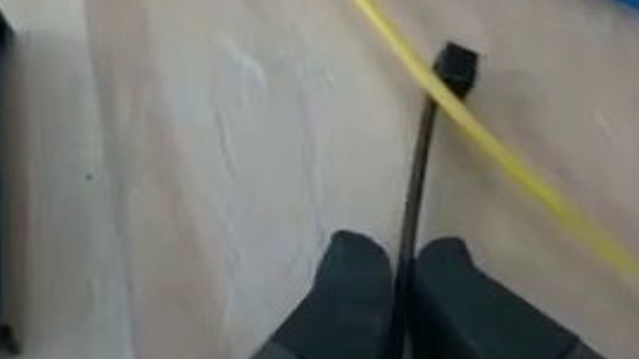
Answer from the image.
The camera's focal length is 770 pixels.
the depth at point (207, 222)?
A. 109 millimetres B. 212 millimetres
A. 109 millimetres
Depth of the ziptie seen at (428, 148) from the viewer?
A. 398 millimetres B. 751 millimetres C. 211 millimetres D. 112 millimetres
D. 112 millimetres
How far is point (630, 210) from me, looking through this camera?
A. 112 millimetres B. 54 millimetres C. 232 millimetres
A. 112 millimetres
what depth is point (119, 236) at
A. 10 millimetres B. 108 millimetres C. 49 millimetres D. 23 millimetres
B. 108 millimetres
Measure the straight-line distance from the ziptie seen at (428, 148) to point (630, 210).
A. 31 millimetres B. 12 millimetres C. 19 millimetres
A. 31 millimetres
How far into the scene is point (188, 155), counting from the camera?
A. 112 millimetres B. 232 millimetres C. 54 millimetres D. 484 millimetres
A. 112 millimetres
